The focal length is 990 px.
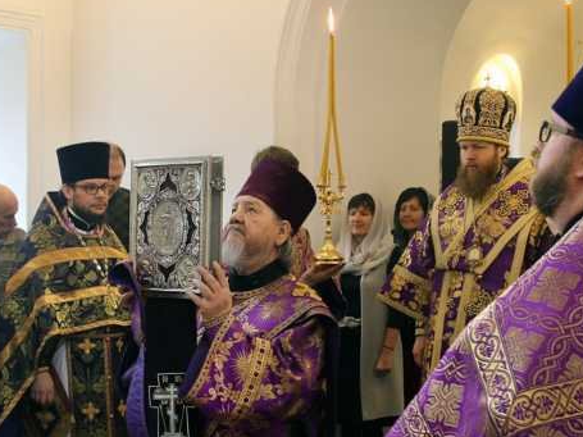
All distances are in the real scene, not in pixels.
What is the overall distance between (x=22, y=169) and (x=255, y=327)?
16.3ft

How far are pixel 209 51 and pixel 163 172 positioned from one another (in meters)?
3.95

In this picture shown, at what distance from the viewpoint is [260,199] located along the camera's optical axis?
2.91 m

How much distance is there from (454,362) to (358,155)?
4.43 meters

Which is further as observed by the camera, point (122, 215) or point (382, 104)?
point (382, 104)

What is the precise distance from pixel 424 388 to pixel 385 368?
3.52 m

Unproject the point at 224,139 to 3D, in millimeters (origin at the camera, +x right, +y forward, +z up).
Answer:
(-426, 6335, 502)

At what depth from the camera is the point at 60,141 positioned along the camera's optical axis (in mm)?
7360

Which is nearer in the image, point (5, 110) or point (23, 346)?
point (23, 346)

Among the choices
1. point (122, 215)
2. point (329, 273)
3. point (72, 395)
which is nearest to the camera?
point (329, 273)

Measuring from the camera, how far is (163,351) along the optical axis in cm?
273

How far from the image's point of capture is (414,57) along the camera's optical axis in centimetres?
666

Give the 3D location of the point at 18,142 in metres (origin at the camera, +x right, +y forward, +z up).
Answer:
(-2.05, 7.34, 0.58)

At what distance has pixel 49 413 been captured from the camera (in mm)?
4379

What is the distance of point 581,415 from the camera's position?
1792mm

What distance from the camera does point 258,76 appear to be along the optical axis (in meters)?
6.16

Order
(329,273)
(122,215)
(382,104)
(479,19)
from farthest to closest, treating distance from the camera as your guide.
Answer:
1. (479,19)
2. (382,104)
3. (122,215)
4. (329,273)

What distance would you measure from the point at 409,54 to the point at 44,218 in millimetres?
2995

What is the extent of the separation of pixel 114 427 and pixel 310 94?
8.43 feet

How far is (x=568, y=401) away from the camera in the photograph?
1793 mm

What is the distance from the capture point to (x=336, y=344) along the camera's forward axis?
9.28 ft

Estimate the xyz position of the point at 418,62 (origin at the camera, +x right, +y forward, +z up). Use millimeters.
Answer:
(803, 6698, 1006)

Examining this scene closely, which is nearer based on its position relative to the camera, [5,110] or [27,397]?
[27,397]
